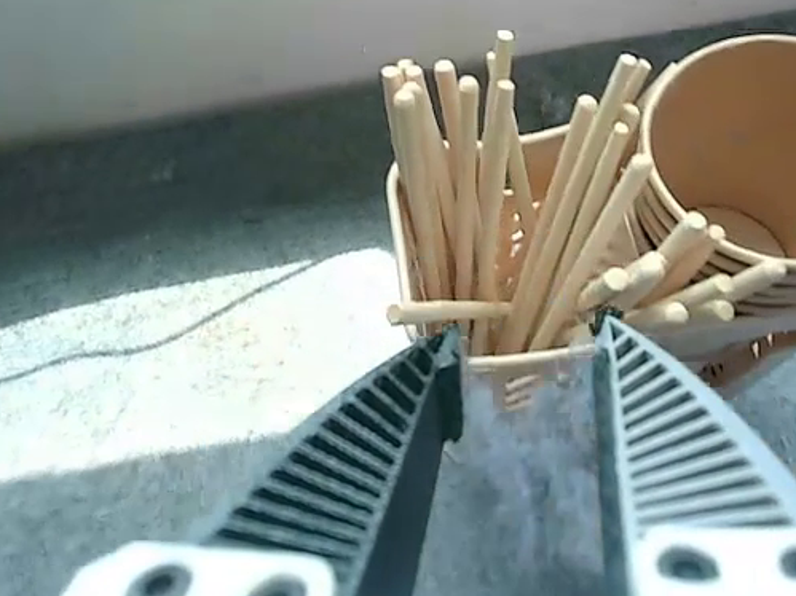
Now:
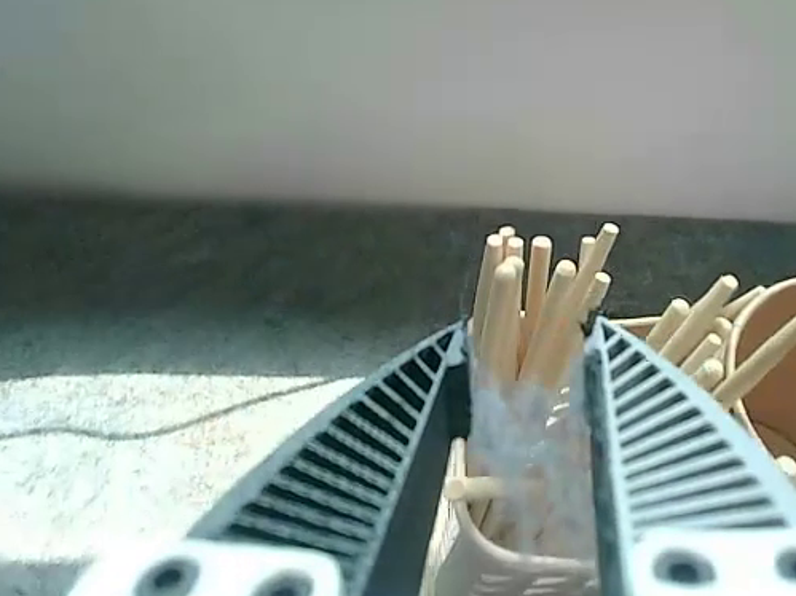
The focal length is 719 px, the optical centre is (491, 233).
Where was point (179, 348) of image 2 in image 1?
[168, 262]
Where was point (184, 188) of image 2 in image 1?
[134, 112]
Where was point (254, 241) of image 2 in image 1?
[215, 148]
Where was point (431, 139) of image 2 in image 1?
[359, 6]
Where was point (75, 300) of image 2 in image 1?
[60, 238]
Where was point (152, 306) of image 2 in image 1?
[133, 229]
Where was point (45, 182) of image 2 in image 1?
[1, 135]
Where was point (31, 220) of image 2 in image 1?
out of view
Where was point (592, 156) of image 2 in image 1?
out of view
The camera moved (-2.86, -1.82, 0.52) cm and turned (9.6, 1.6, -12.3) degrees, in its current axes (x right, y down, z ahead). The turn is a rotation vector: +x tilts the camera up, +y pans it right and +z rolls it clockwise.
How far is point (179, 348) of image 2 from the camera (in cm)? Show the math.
Match in image 1: (168, 262)
Lens distortion: small
Without the rotation = (168, 262) rotated by (-9.6, -1.6, 12.3) degrees = (127, 311)
Disparity in x = 127 - 179 = -52 px
Pixels from centre = 127 - 491 = -364 px
Depth = (focal length * move right - pixels from centre * move ahead) / disparity = (719 * (-2.86) - (-364) * 0.52) / (-52) = (-2056.34 - (-189.28)) / (-52) = -1867.06 / (-52) = 35.9 cm
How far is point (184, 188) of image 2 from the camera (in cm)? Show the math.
Match in image 1: (134, 112)
Lens distortion: small
Without the rotation = (134, 112) rotated by (-9.6, -1.6, 12.3) degrees = (138, 157)
Disparity in x = 138 - 184 = -46 px
Pixels from centre = 138 - 491 = -353 px
Depth = (focal length * move right - pixels from centre * move ahead) / disparity = (719 * (-2.86) - (-353) * 0.52) / (-46) = (-2056.34 - (-183.56)) / (-46) = -1872.78 / (-46) = 40.7 cm
